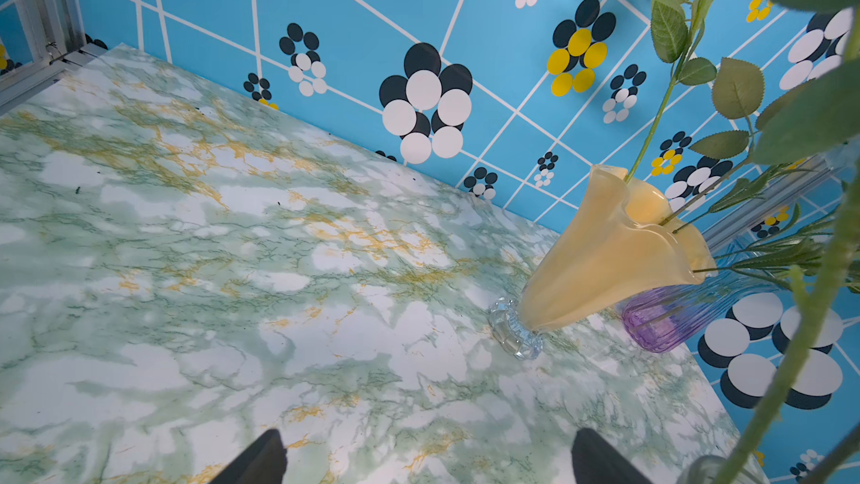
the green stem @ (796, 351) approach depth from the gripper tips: 3 cm
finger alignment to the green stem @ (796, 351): right 14 cm and up 1 cm
